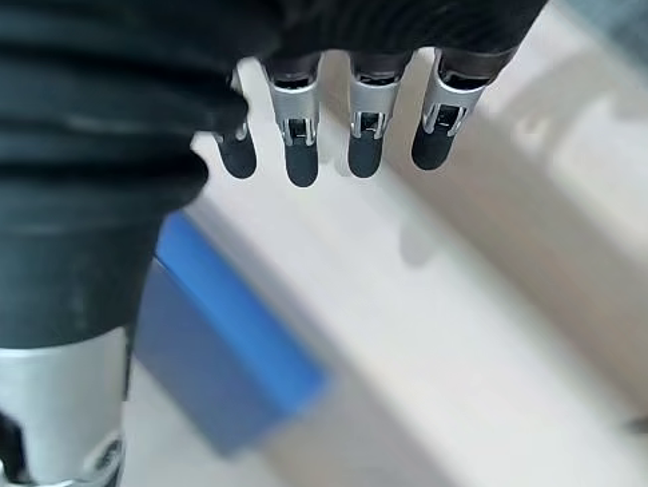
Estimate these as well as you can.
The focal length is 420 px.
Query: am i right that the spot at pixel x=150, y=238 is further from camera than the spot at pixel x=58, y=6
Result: Yes
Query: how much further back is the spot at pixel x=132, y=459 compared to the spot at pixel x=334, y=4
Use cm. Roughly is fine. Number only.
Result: 33
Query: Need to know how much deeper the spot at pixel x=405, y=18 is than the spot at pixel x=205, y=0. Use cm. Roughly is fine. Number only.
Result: 3
